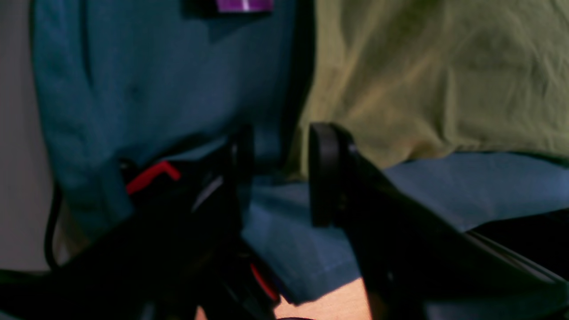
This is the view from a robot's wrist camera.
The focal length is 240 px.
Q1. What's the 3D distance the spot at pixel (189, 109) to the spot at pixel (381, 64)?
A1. about 10.8 cm

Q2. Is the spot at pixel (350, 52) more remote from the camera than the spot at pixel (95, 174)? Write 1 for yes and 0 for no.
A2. 1

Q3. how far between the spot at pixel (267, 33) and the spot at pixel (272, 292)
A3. about 12.6 cm

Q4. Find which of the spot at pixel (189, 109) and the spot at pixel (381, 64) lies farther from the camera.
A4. the spot at pixel (381, 64)

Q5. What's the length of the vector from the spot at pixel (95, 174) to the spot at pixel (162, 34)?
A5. about 6.6 cm

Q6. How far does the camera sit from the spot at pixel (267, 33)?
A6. about 11.9 cm

